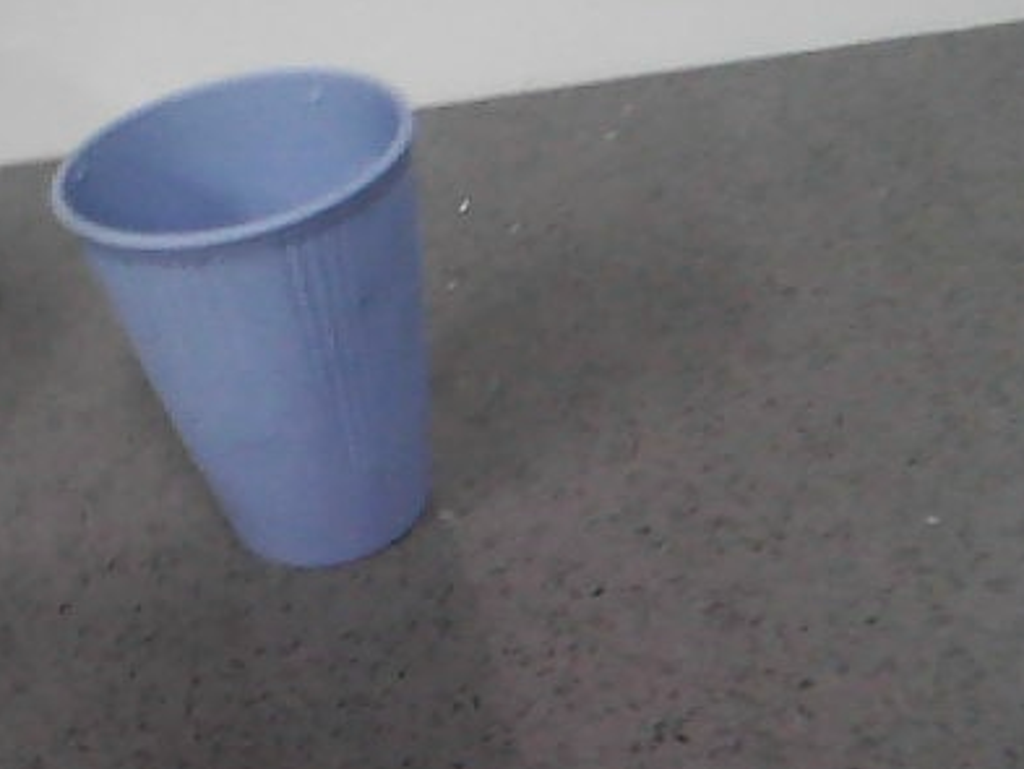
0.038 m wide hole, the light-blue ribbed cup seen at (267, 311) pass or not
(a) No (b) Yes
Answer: (a)
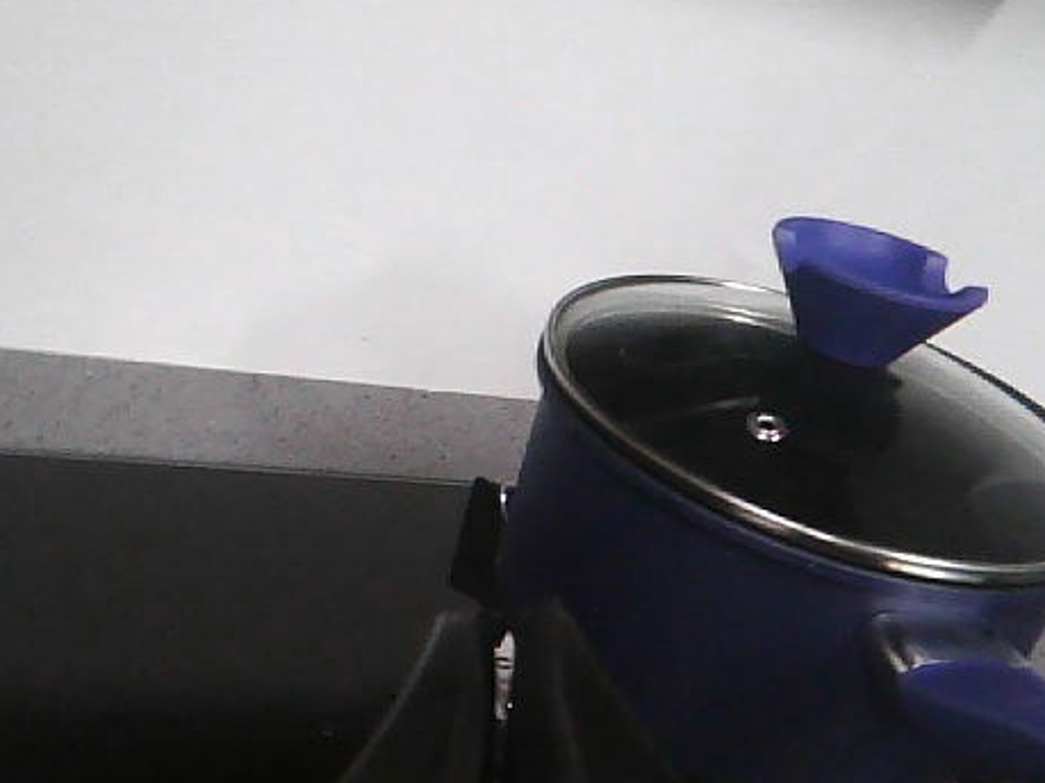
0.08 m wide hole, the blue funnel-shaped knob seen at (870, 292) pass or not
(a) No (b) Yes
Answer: (b)
